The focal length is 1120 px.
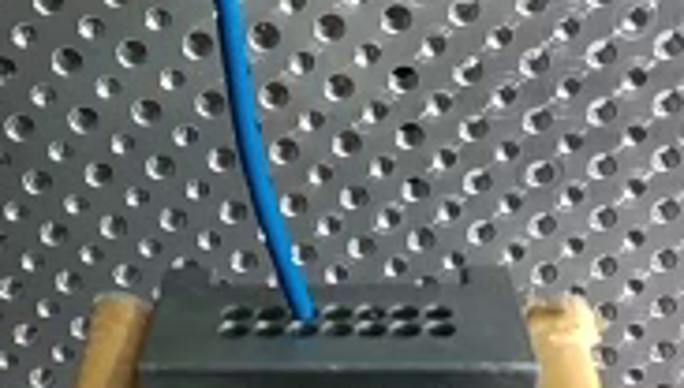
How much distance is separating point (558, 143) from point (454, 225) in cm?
4.4

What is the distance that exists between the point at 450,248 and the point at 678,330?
89 millimetres

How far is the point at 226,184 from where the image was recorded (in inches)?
14.22

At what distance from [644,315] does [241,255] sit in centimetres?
14.1

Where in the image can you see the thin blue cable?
(229, 50)

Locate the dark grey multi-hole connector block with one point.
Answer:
(334,345)

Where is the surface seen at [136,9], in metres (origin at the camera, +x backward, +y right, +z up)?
(-0.329, -0.060, 0.054)

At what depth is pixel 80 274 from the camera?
1.241 ft

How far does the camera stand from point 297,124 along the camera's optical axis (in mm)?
350

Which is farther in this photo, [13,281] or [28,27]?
[13,281]

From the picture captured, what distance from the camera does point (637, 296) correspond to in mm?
389

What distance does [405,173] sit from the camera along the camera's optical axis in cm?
36.1

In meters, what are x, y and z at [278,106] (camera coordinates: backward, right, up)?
(-0.348, -0.020, 0.027)

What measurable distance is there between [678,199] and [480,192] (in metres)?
0.065

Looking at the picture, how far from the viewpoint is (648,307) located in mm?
392

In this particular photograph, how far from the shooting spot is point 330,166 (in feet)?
1.179

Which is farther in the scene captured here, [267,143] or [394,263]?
[394,263]

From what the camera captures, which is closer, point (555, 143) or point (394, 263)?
point (555, 143)

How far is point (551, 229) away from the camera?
14.76 inches
